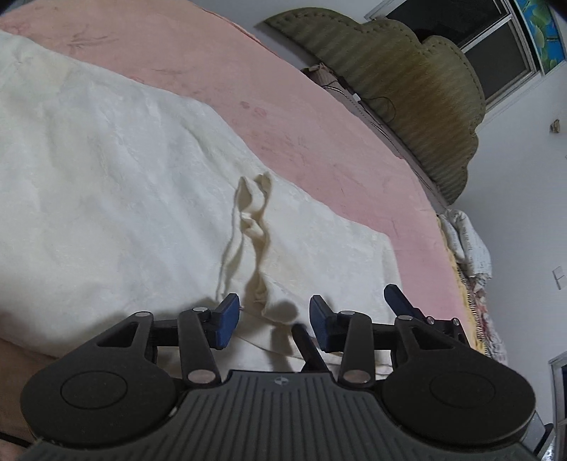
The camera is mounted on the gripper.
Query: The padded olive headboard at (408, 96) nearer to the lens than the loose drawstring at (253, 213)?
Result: no
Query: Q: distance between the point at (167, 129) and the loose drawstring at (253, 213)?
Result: ~107 millimetres
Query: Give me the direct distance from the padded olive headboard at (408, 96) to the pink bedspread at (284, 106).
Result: ~1439 millimetres
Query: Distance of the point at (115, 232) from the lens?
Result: ~137 millimetres
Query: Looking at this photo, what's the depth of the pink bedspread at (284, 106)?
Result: ~450 millimetres
